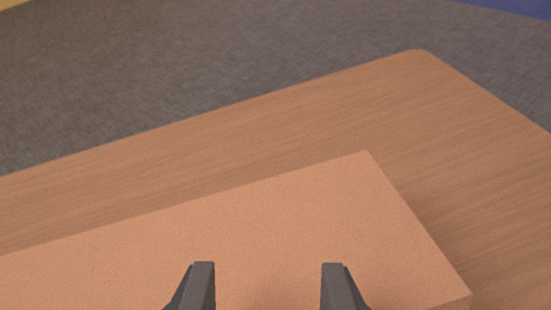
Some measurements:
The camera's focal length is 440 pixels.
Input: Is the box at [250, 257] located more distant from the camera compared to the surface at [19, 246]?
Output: No
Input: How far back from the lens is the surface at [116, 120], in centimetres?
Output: Approximately 44 cm
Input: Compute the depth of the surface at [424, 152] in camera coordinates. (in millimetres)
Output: Approximately 341 mm
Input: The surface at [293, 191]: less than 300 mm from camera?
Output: Yes
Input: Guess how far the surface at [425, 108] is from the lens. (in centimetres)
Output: Approximately 38 cm
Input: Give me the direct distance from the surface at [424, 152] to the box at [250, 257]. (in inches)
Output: Approximately 8 in
